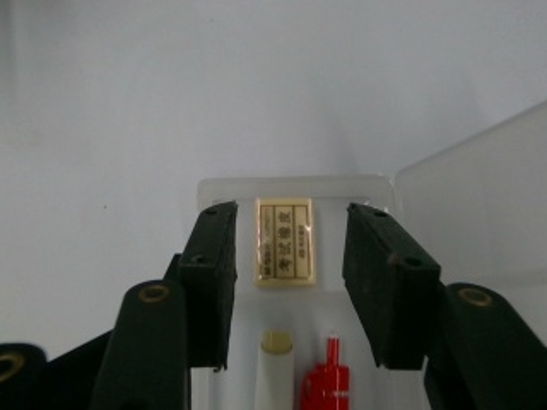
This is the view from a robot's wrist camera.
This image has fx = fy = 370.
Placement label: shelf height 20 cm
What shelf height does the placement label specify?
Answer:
The label specifies a shelf height of 20 cm.
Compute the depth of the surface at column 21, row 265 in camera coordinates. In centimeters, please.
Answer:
About 14.5 cm.
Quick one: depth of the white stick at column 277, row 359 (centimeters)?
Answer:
About 12.5 cm.
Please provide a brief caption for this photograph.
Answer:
Gripper over a wrapped eraser
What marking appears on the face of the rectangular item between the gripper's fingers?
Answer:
Dark printed Chinese characters
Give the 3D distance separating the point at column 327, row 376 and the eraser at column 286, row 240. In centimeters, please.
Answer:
About 4.8 cm.
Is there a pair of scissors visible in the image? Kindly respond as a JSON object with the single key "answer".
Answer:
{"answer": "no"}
